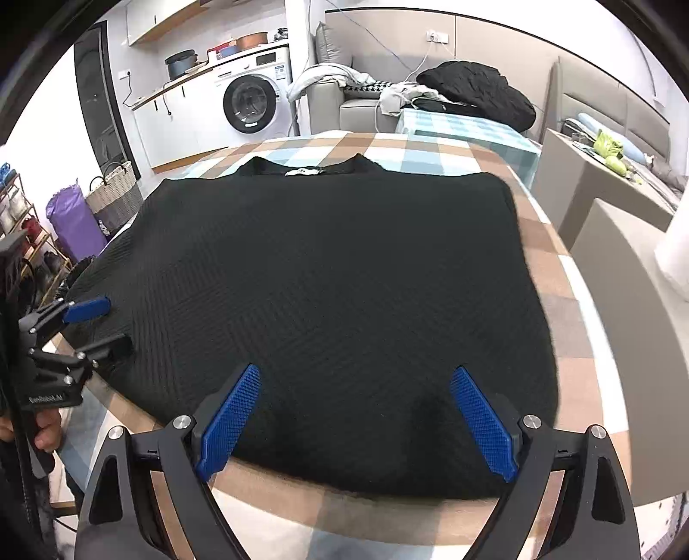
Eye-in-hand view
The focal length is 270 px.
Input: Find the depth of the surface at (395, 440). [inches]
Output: 4.9in
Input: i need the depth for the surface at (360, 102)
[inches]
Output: 60.0in
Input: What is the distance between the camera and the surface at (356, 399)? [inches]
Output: 5.6in
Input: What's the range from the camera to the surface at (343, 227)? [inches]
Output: 9.6in
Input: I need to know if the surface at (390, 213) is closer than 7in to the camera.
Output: No
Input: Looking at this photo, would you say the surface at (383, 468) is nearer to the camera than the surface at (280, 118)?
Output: Yes
